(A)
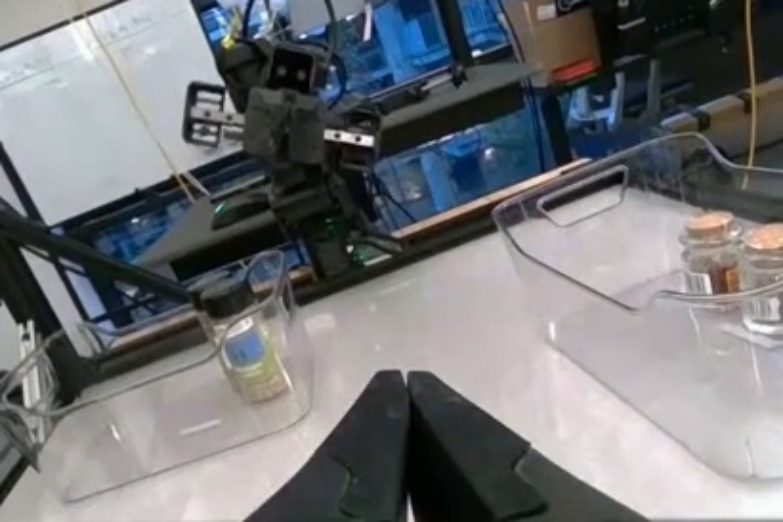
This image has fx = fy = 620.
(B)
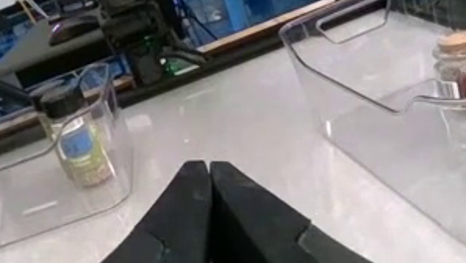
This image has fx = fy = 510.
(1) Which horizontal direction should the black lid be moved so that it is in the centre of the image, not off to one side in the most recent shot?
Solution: right
